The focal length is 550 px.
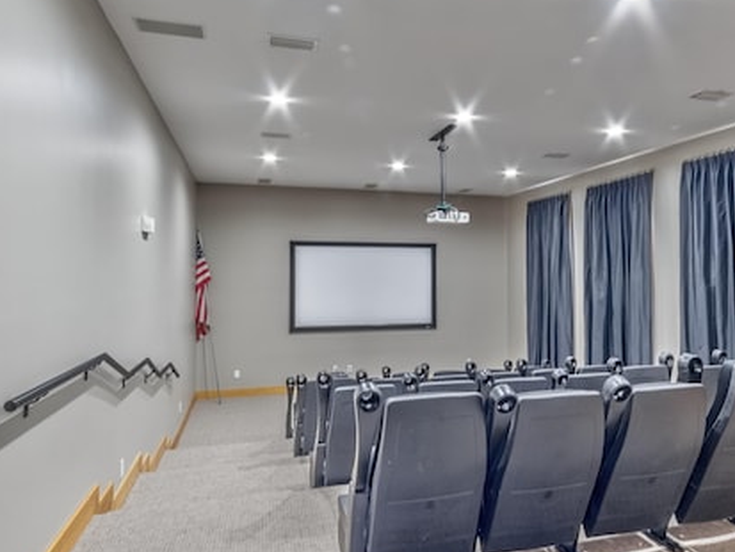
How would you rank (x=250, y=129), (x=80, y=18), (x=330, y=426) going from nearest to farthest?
1. (x=80, y=18)
2. (x=330, y=426)
3. (x=250, y=129)

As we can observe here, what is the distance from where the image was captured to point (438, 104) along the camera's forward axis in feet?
16.0

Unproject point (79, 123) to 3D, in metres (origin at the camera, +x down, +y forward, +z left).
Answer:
(-0.80, 3.01, 1.50)

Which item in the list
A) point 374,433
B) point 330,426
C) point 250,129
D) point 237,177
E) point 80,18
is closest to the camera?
point 374,433

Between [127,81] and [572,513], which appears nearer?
[572,513]

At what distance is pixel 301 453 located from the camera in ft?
16.5

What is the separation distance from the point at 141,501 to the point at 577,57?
14.0ft

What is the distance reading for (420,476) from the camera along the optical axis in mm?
2235

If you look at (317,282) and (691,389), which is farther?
(317,282)

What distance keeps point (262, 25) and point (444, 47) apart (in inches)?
47.2

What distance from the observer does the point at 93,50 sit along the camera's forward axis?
129 inches

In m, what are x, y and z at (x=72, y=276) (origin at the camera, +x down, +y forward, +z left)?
(0.00, 2.89, 1.46)

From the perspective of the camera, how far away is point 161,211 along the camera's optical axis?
5.44 meters

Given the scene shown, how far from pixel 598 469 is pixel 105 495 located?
2.89 metres

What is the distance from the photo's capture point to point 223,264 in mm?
8914

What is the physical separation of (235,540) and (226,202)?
6.57m

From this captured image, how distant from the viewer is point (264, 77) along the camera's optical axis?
14.2 ft

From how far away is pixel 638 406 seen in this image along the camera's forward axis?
93.3 inches

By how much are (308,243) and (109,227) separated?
223 inches

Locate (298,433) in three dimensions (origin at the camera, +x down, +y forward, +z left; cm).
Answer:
(143, 509, 61)

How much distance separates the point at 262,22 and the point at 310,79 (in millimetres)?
954

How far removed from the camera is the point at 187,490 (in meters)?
3.99

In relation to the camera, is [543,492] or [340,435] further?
[340,435]
